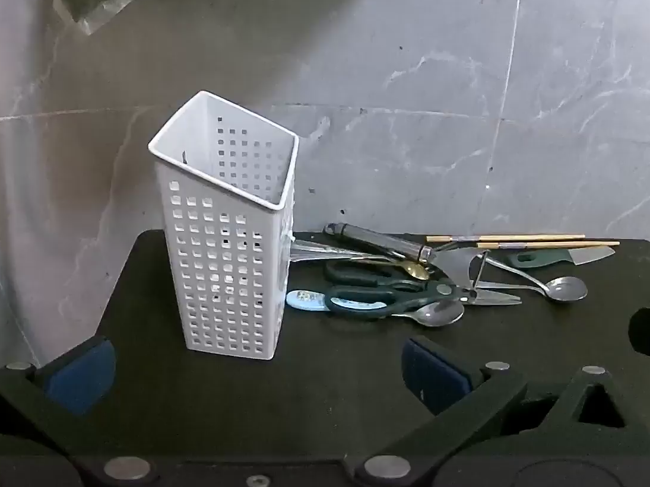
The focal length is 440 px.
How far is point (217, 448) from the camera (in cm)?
26.2
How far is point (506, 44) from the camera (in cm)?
34.1
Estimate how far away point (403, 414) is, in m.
0.280
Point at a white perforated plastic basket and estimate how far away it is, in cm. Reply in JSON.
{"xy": [224, 165], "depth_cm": 35.7}
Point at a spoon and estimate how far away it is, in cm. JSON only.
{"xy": [564, 289], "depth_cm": 36.9}
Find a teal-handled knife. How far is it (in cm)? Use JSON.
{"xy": [528, 259], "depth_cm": 41.2}
